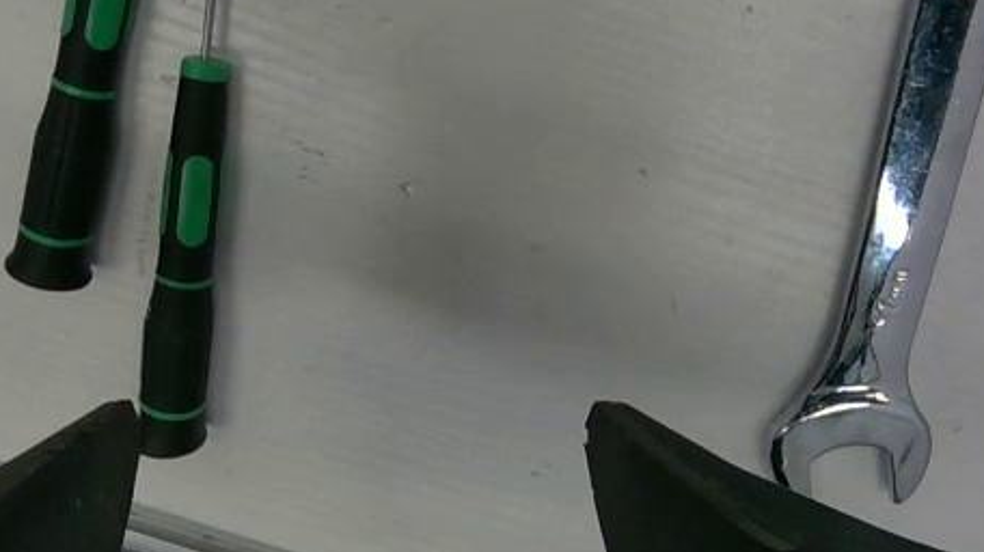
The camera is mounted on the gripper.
How far is it, along the gripper's heading, from the fingertips to the wrench, in centimeters? Answer in a sentence.
Counting only the direction the gripper points, the wrench is ahead of the jaw tips by 2.5 cm.

Give the along-axis distance from the fingertip plane to the screwdriver at pixel column 72, row 149. (Unit: centimeters) Answer in a sentence.
Ignoring sideways offset, the screwdriver at pixel column 72, row 149 is ahead of the fingertips along the gripper's axis by 6.4 cm.

can u tell if the screwdriver at pixel column 72, row 149 is left or right of gripper
Answer in a sentence.
With the gripper as reference, the screwdriver at pixel column 72, row 149 sits to the left.

For the next grasp on the wrench, shift left or shift right? Answer in a sentence.
For alignment with the wrench, the direction of travel is right.

